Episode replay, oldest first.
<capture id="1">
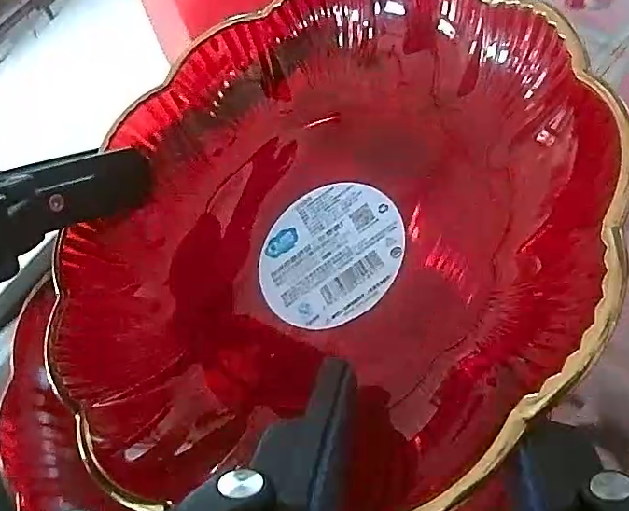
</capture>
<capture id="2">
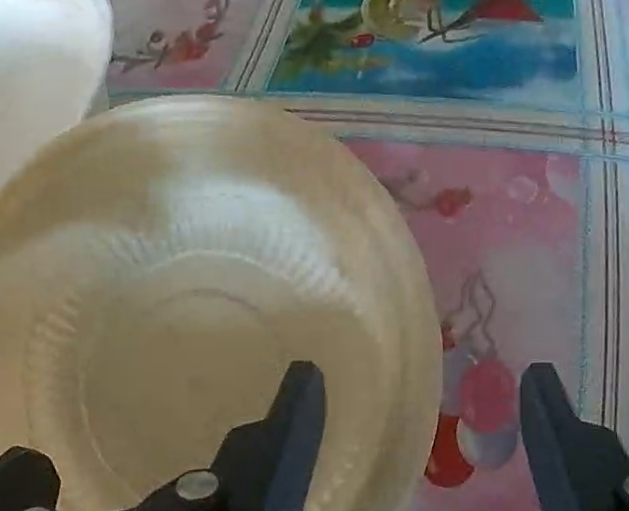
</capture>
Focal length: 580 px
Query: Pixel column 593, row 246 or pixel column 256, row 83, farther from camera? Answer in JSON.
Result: {"answer": "pixel column 256, row 83"}
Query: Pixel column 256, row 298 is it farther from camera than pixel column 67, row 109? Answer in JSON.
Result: {"answer": false}
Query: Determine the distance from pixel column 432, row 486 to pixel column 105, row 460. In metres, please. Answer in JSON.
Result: {"answer_m": 0.097}
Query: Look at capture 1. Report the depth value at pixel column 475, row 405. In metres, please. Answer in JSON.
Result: {"answer_m": 0.109}
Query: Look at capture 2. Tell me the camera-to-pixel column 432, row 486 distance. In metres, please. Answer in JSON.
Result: {"answer_m": 0.149}
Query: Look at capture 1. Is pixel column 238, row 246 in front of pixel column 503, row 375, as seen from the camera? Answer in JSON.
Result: {"answer": false}
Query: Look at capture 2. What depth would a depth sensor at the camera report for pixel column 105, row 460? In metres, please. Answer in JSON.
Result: {"answer_m": 0.161}
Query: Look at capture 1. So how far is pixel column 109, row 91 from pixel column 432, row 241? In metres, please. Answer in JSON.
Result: {"answer_m": 2.068}
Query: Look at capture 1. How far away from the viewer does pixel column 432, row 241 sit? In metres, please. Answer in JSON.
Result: {"answer_m": 0.145}
